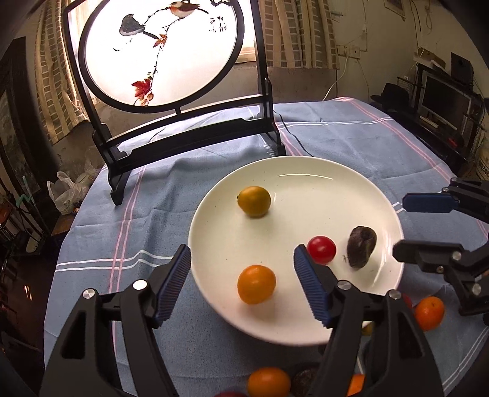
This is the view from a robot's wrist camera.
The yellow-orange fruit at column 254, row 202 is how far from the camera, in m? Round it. Close to 0.23 m.
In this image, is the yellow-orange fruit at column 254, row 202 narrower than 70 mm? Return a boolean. True
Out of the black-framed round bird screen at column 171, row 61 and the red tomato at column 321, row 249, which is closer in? The red tomato is in front.
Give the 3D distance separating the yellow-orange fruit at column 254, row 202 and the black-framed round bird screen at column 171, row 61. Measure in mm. Roughly 275 mm.
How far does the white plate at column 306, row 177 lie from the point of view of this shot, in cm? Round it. Roughly 27 cm.
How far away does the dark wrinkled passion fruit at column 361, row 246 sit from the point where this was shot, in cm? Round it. 15 cm.
